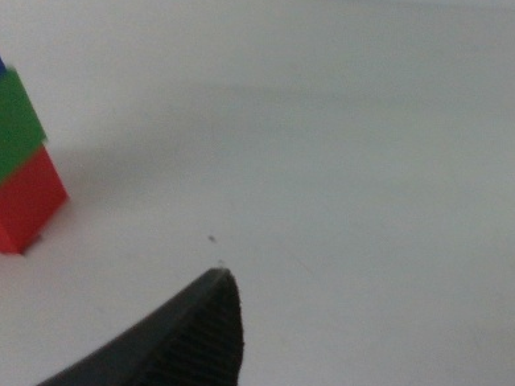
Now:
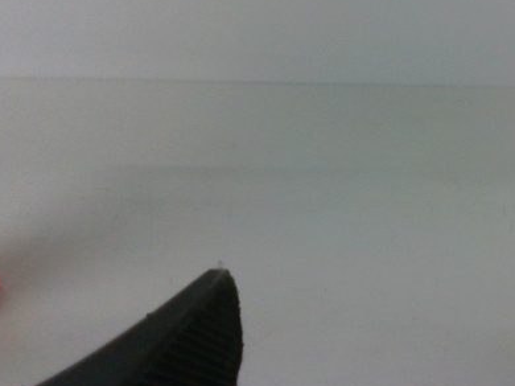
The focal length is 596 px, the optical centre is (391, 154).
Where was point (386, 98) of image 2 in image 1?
[450, 22]
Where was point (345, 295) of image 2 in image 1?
[401, 231]
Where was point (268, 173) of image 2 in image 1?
[327, 99]
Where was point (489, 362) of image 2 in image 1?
out of view
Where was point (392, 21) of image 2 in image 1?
out of view
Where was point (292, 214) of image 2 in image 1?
[350, 143]
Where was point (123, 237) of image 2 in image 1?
[185, 157]
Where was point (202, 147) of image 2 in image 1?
[261, 67]
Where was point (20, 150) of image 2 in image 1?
[85, 61]
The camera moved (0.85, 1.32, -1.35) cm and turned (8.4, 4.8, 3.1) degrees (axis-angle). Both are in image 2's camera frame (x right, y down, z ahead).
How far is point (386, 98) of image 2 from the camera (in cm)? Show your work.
In image 1: (450, 22)
Lens distortion: small
Without the rotation = (450, 22) rotated by (-8.4, -4.8, -3.1) degrees = (394, 110)
Parallax in y = 110 - 98 = 12 px
Pixels from centre = 110 - 154 = -44 px
Depth = (focal length * move down - pixels from centre * move ahead) / parallax = (596 * 1.32 - (-44) * (-1.35)) / 12 = (786.72 - 59.4) / 12 = 727.32 / 12 = 60.6 cm
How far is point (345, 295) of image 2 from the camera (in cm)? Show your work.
In image 1: (401, 231)
Lens distortion: small
Without the rotation = (401, 231) rotated by (-8.4, -4.8, -3.1) degrees = (357, 323)
Parallax in y = 323 - 295 = 28 px
Pixels from centre = 323 - 154 = 169 px
Depth = (focal length * move down - pixels from centre * move ahead) / parallax = (596 * 1.32 - 169 * (-1.35)) / 28 = (786.72 - (-228.15)) / 28 = 1014.87 / 28 = 36.2 cm
